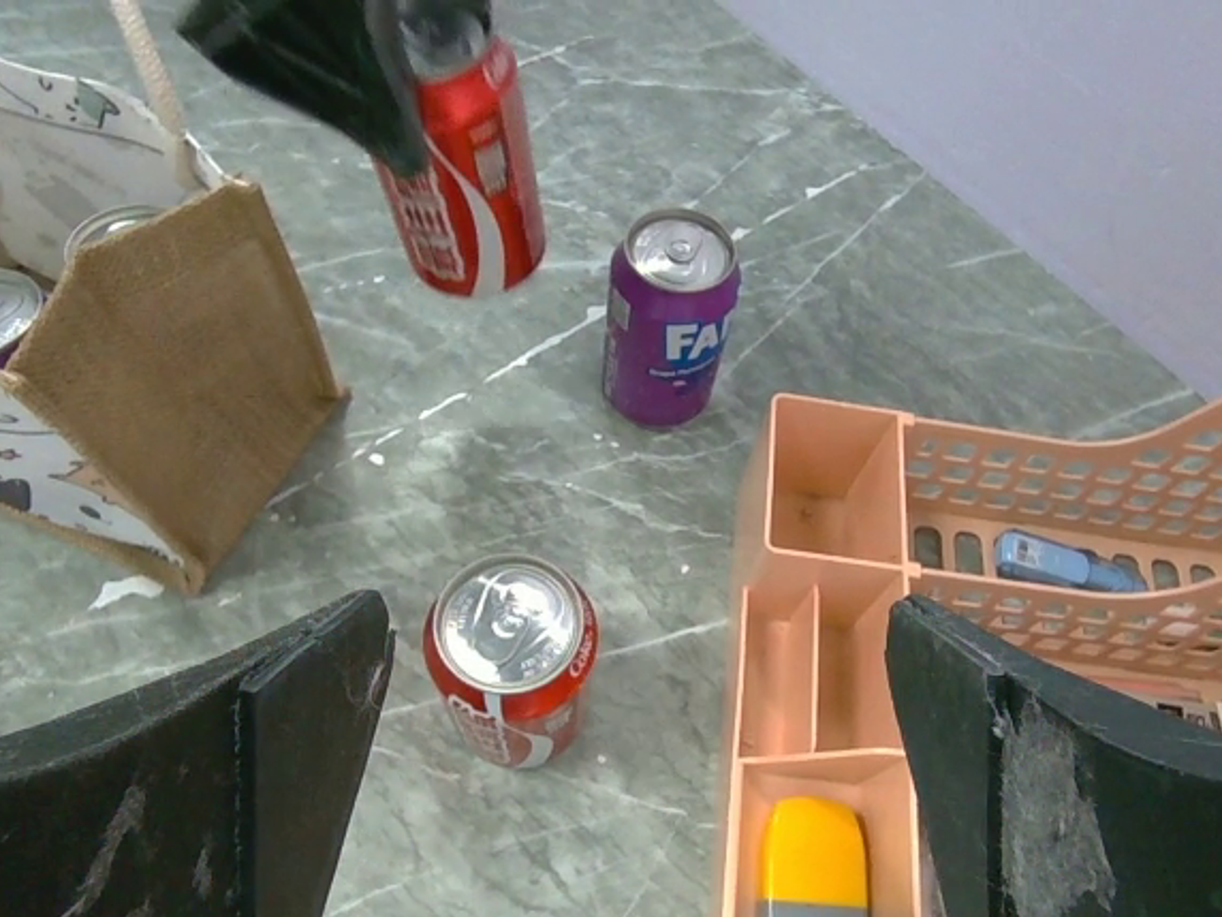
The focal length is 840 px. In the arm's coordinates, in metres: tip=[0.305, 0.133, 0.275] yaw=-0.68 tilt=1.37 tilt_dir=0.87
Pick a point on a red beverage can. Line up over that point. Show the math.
Red beverage can: at (509, 646)
Going straight down, the gripper lands at: (594, 817)
Error right in the image ≈ -0.036 m
Error up in the image ≈ 0.042 m
Image right, in the arm's axes = (cos(yaw), sin(yaw)) = (cos(-0.68), sin(-0.68)) = (0.778, -0.629)
Image up, in the arm's axes = (-sin(yaw), cos(yaw)) = (0.629, 0.778)
Move = error right × image right + error up × image up = -0.036 × (0.778, -0.629) + 0.042 × (0.629, 0.778) = (-0.002, 0.055) m
New position = tip + move = (0.305, 0.133) + (-0.002, 0.055) = (0.303, 0.188) m
Distance to move = √((-0.002)² + 0.055²) = 0.055 m
Lined up to begin with (within 0.02 m)? 0.055 ≥ 0.02, so no
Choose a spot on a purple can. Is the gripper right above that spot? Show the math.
Purple can: at (676, 268)
Going straight down, the gripper lands at: (594, 817)
Error right in the image ≈ 0.024 m
Error up in the image ≈ 0.231 m
Image right, in the arm's axes = (cos(yaw), sin(yaw)) = (cos(-0.68), sin(-0.68)) = (0.778, -0.629)
Image up, in the arm's axes = (-sin(yaw), cos(yaw)) = (0.629, 0.778)
Move = error right × image right + error up × image up = 0.024 × (0.778, -0.629) + 0.231 × (0.629, 0.778) = (0.164, 0.165) m
New position = tip + move = (0.305, 0.133) + (0.164, 0.165) = (0.469, 0.298) m
Distance to move = √(0.164² + 0.165²) = 0.233 m
Lined up (within 0.02 m)? 0.233 ≥ 0.02, so no
